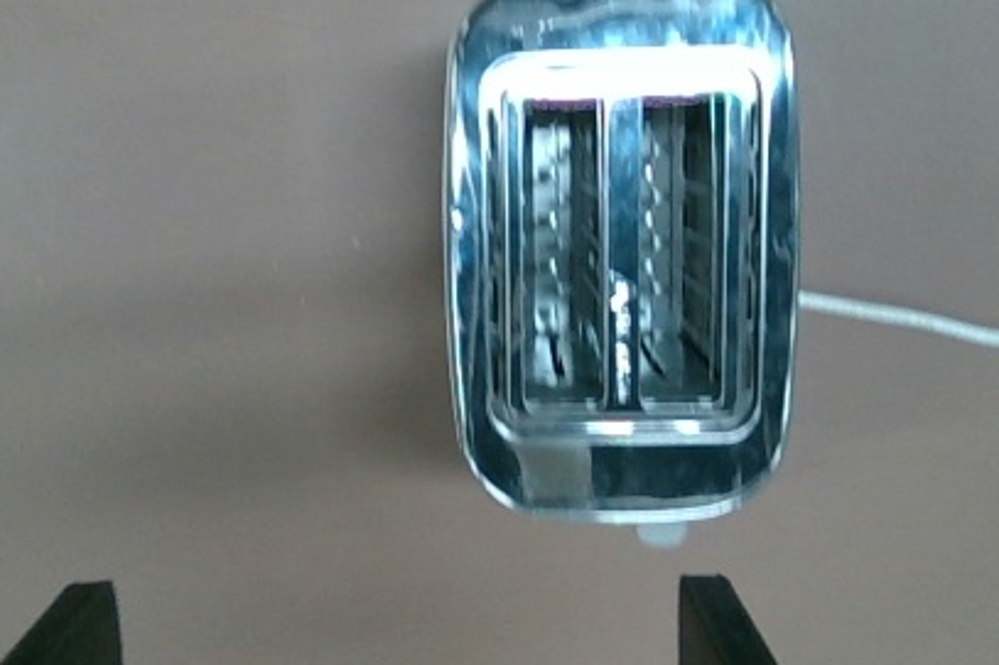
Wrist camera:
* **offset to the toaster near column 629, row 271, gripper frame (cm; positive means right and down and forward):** [9, -2, 26]
